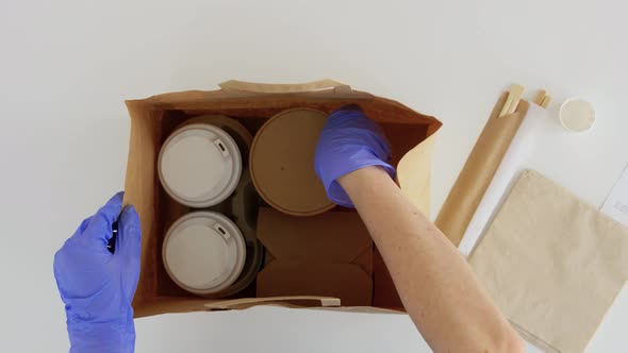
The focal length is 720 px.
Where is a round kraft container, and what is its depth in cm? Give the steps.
Position in the image: (290, 163)
Endpoints: (285, 111), (294, 215)
Span in the image = sqrt((294 - 285)^2 + (215 - 111)^2) = 104 px
Actual span ≈ 11.6 cm
Distance from the camera = focal length * actual span / span in the image = 720 * 11.6 / 104 = 80.3 cm
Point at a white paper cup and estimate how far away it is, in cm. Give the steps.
Position in the image: (199, 165)
Endpoints: (186, 205), (213, 125)
Span in the image = sqrt((213 - 186)^2 + (205 - 125)^2) = 84 px
Actual span ≈ 9.2 cm
Distance from the camera = focal length * actual span / span in the image = 720 * 9.2 / 84 = 78.9 cm
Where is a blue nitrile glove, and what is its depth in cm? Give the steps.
Position in the image: (349, 150)
Endpoints: (329, 198), (363, 112)
Span in the image = sqrt((363 - 329)^2 + (198 - 112)^2) = 92 px
Actual span ≈ 9.2 cm
Distance from the camera = focal length * actual span / span in the image = 720 * 9.2 / 92 = 72.0 cm
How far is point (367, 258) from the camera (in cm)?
81.5
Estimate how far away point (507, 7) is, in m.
0.856
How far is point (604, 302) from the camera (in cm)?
83.7
